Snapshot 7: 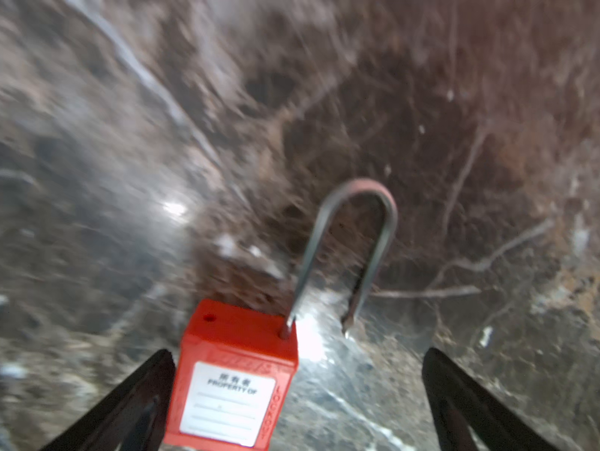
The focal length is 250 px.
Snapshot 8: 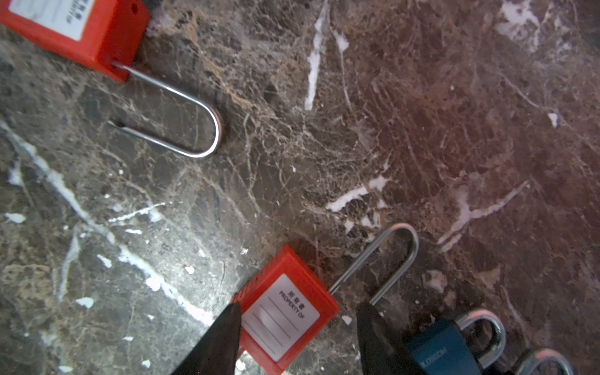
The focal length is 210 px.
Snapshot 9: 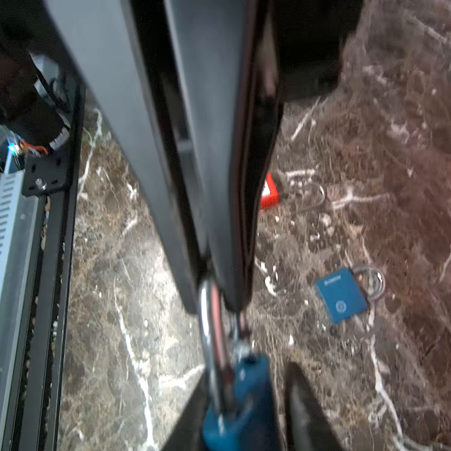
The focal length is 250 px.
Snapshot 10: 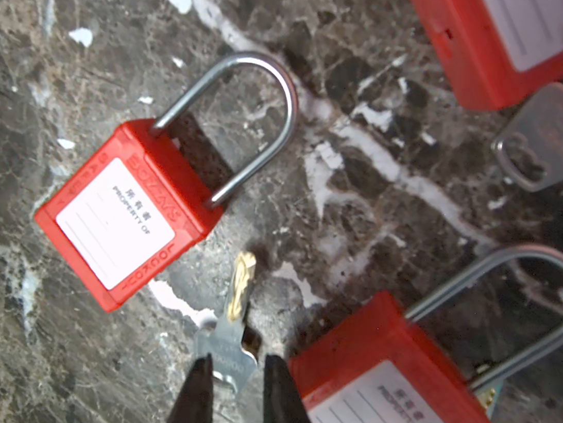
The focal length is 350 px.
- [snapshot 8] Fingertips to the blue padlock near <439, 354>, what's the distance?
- Straight-line range from the fingertips to the blue padlock near <439, 354>: 8.8 centimetres.
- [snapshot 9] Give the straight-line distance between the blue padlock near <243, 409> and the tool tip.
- The gap from the gripper tips to the blue padlock near <243, 409> is around 2.4 centimetres.
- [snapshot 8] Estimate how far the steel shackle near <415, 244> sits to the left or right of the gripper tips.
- Measured sideways from the fingers, the position of the steel shackle near <415, 244> is 7.3 centimetres to the right.
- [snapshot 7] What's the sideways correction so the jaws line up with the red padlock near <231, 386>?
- Centering the tool tip on the red padlock near <231, 386> calls for a sideways translation of 2.0 centimetres to the left.
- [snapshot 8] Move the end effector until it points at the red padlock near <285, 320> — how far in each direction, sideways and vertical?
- In its own frame, the gripper should go toward the red padlock near <285, 320> by 0.5 centimetres to the left and 1.0 centimetres down.
